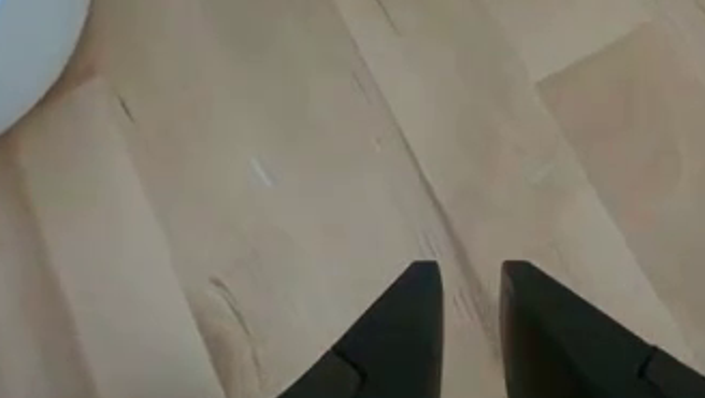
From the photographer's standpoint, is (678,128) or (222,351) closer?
(678,128)

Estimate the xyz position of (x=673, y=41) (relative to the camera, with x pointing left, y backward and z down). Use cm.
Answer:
(-10.8, -22.2, -5.3)

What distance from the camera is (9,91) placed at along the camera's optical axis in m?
0.248

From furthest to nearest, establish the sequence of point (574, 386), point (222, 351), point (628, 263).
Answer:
point (222, 351) → point (628, 263) → point (574, 386)

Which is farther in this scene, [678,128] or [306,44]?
[306,44]

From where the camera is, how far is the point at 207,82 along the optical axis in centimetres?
26.2

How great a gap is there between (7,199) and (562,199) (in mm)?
204

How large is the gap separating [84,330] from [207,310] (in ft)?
0.151

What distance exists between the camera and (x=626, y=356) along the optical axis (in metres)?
0.072

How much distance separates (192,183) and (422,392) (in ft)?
0.656

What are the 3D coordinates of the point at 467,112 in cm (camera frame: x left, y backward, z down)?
(-4.0, -23.5, -2.9)

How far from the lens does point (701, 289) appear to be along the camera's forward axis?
0.208 m

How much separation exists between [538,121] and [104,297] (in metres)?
0.164

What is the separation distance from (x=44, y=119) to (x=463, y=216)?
0.542 ft

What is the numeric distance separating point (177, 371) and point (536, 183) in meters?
0.136

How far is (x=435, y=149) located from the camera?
0.236 metres

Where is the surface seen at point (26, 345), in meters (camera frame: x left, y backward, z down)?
(0.115, -0.260, 0.052)

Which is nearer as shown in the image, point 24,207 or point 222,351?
point 222,351

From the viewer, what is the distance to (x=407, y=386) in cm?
6.7

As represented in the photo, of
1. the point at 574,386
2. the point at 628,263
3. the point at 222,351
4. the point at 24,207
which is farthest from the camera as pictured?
the point at 24,207

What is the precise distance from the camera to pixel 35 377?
0.257 metres

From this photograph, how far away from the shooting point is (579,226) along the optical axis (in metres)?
0.220

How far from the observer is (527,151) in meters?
0.228
